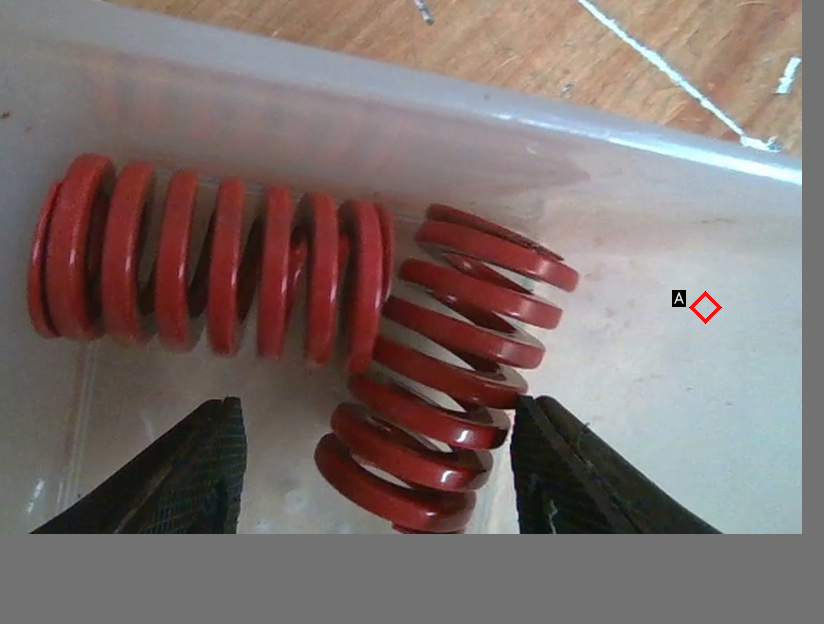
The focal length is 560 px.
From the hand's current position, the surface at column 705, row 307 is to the right.
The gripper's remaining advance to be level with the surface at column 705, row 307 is 41 mm.
